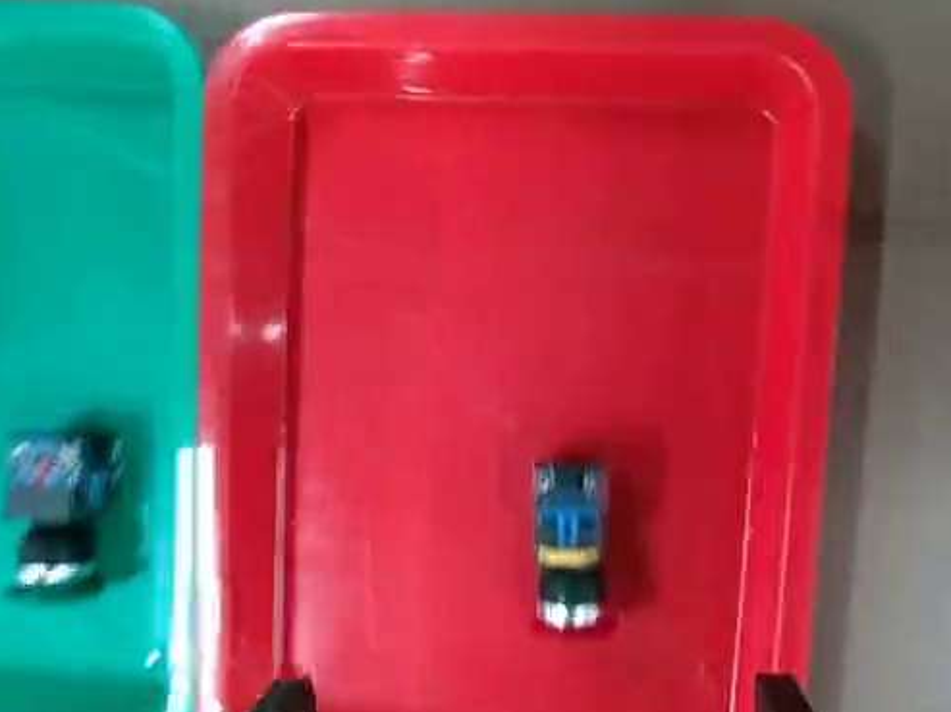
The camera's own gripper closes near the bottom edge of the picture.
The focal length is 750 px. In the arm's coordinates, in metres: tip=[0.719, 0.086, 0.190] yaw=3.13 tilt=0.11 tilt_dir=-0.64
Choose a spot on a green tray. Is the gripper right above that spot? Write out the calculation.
Green tray: at (81, 93)
Going straight down, the gripper lands at: (597, 536)
Gap right in the image: about -0.240 m
Gap up in the image: about 0.199 m
Image right, in the arm's axes = (cos(yaw), sin(yaw)) = (cos(3.13), sin(3.13)) = (-1.000, 0.012)
Image up, in the arm's axes = (-sin(yaw), cos(yaw)) = (-0.012, -1.000)
Move = gap right * image right + gap up * image up = -0.240 * (-1.000, 0.012) + 0.199 * (-0.012, -1.000) = (0.238, -0.202) m
Target = tip + move = (0.719, 0.086) + (0.238, -0.202) = (0.957, -0.116) m
Length of the move = sqrt(0.238^2 + (-0.202)^2) = 0.312 m
Lined up (within 0.02 m)? 0.312 >= 0.02, so no
